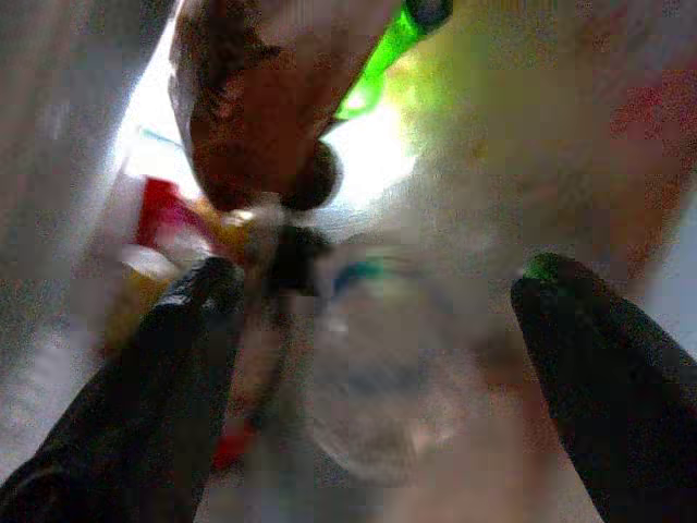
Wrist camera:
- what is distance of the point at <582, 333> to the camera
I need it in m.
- Roughly 0.075 meters.
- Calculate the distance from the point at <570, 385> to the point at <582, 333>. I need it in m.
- Roughly 0.011 meters.
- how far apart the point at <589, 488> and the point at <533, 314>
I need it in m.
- Roughly 0.033 meters.
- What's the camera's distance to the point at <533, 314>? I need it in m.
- Roughly 0.093 meters.
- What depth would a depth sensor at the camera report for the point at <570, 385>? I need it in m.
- Roughly 0.079 meters.
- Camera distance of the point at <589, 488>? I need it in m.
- Roughly 0.078 meters.
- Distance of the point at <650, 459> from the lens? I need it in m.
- Roughly 0.063 meters.
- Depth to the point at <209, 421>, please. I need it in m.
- Roughly 0.074 meters.
